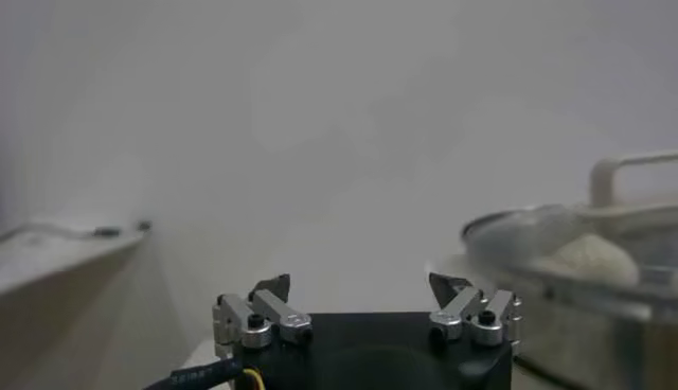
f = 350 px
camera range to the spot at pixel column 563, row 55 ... 0.58m
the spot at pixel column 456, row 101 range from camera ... 0.59m
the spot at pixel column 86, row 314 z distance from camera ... 0.65m
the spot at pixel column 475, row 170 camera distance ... 0.61m
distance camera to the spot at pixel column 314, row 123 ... 0.60m
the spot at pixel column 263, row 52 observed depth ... 0.59m
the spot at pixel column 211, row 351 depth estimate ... 0.59m
